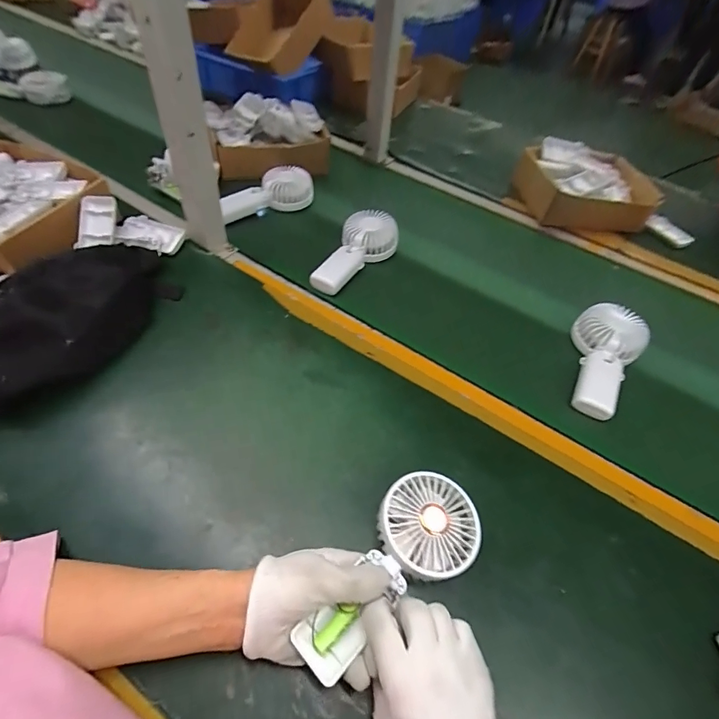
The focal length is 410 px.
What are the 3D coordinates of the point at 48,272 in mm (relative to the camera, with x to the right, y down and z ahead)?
(-352, -99, 463)

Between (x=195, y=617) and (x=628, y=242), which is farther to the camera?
(x=628, y=242)

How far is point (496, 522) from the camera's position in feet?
1.348

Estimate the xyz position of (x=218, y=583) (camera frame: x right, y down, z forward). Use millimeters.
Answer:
(-106, 169, 309)

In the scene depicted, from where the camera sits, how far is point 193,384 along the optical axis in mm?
475

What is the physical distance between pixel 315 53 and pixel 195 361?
829mm

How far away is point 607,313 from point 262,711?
0.574m

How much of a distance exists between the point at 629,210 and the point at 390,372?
1.900 ft

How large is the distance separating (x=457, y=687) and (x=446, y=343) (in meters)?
0.410

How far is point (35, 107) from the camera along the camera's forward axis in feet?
2.813

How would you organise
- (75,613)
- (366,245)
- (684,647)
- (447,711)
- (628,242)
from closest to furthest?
(447,711), (75,613), (684,647), (366,245), (628,242)

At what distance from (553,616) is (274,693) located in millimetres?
248

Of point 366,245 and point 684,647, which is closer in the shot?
point 684,647

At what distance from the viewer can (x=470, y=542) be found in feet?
1.164

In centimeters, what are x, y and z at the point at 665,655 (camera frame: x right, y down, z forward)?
(26.1, 25.2, 34.9)

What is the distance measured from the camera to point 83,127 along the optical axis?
0.854 m

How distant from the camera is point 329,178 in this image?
30.90 inches

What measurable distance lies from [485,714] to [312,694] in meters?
0.127

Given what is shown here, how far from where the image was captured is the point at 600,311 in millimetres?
556

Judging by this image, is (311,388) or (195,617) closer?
(195,617)

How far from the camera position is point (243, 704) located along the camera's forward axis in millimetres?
307

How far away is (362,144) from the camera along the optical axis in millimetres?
840

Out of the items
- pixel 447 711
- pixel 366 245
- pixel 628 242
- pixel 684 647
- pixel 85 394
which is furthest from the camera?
pixel 628 242
